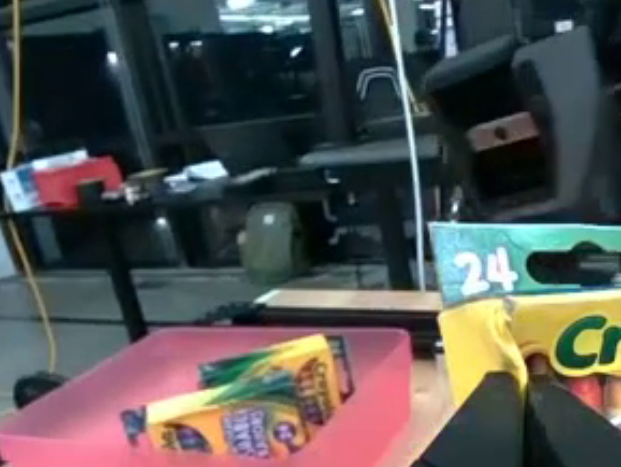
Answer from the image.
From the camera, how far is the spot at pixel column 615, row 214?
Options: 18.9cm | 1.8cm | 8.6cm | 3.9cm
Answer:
18.9cm
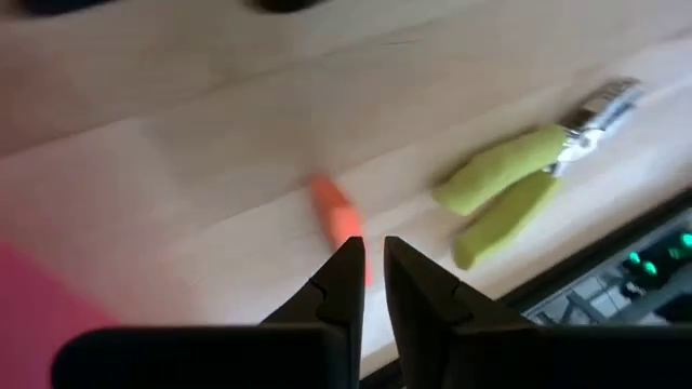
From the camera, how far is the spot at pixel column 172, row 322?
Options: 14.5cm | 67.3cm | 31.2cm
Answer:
14.5cm
